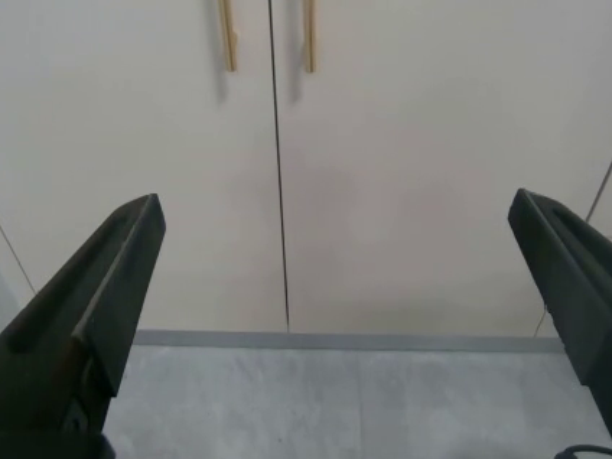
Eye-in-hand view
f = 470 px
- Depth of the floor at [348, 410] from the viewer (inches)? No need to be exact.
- around 31 in
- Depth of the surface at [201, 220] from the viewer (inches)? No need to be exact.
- around 25 in
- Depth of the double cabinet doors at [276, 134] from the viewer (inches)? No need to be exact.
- around 22 in
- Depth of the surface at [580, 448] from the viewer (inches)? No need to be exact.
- around 29 in
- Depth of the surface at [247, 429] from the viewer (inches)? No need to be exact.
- around 30 in
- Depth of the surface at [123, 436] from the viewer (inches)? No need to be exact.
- around 30 in
